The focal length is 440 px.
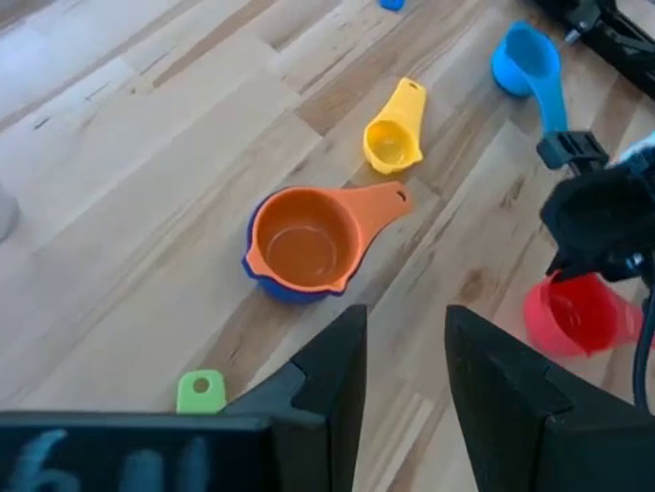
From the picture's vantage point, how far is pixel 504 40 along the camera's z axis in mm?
473

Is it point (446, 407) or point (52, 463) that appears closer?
point (52, 463)

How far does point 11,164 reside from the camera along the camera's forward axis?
355 millimetres

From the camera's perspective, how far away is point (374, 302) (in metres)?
0.38

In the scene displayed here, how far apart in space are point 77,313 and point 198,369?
3.67 inches

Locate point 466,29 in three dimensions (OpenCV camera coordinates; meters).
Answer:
(0.167, -0.261, 0.518)

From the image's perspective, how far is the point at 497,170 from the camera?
1.500ft

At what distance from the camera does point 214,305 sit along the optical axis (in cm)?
35.1

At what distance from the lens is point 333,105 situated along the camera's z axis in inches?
17.24

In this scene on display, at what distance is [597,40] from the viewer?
552mm

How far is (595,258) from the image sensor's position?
260 millimetres

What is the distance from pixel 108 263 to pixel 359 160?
229mm

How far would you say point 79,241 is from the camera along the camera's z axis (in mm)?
347

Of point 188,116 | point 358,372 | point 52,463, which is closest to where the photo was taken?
point 52,463

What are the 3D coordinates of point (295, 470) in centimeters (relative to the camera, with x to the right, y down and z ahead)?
(-0.3, 2.0, 3.9)

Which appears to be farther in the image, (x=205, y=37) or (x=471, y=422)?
(x=205, y=37)

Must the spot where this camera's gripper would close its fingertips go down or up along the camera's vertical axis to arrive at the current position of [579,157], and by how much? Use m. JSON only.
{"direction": "up", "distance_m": 0.090}

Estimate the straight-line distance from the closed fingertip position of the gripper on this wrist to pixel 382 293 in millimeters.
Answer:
278

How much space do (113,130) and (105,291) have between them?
13.6 cm

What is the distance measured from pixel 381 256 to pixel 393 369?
3.89 inches

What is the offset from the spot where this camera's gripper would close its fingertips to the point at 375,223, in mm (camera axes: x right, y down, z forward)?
(17, -37, 233)

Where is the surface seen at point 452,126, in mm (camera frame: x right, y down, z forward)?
(134, -128, 463)

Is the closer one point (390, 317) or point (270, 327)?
point (270, 327)

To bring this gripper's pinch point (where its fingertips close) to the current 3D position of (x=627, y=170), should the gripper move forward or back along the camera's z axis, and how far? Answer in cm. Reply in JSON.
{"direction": "forward", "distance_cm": 16.7}

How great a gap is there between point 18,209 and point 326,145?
24.7 cm

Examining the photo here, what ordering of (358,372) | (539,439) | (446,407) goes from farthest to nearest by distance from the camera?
1. (446,407)
2. (358,372)
3. (539,439)

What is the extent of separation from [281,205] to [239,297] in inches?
3.16
